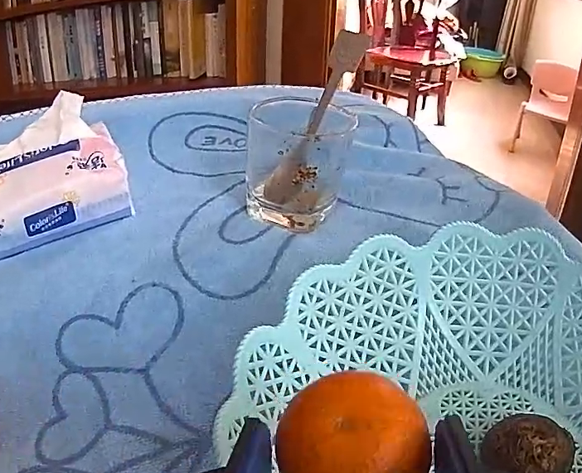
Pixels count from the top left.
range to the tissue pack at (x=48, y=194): 0.32 m.
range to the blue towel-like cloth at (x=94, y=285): 0.30 m.
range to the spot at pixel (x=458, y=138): 2.70 m.
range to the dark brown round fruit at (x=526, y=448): 0.17 m.
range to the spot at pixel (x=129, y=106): 0.47 m.
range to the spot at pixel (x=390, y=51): 2.74 m.
